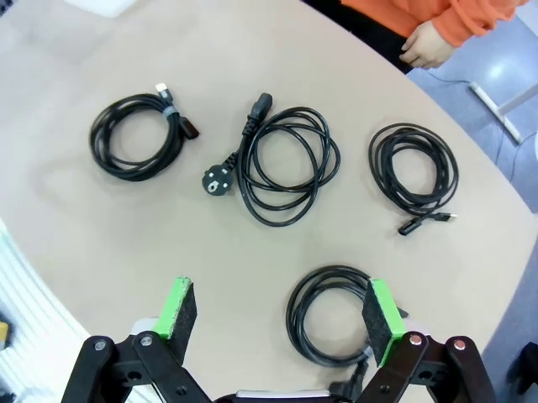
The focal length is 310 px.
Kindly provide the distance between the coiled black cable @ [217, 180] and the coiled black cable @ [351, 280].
~20 centimetres
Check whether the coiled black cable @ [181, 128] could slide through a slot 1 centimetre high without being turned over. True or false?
False
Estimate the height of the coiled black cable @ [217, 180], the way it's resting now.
It's 3 centimetres tall.
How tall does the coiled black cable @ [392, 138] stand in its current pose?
It's 2 centimetres tall.
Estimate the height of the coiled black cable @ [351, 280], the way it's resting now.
Its top is 2 centimetres up.
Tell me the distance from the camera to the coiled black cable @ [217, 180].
Roughly 34 centimetres.
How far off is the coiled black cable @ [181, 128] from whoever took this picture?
The depth is 37 centimetres.
